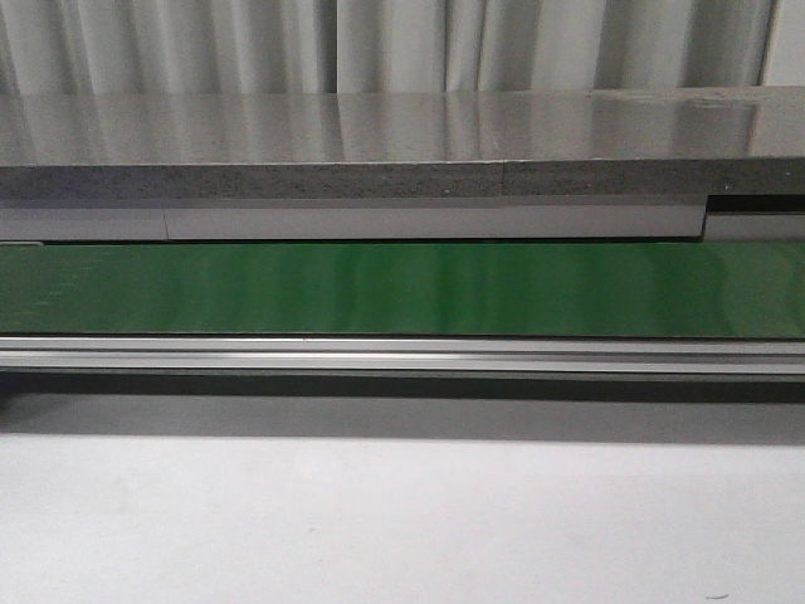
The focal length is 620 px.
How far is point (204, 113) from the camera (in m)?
1.291
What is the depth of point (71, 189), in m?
0.672
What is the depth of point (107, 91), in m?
1.258
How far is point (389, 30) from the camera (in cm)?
122.5
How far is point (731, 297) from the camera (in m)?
0.391
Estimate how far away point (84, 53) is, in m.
1.291
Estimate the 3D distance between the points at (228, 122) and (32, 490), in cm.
112.3
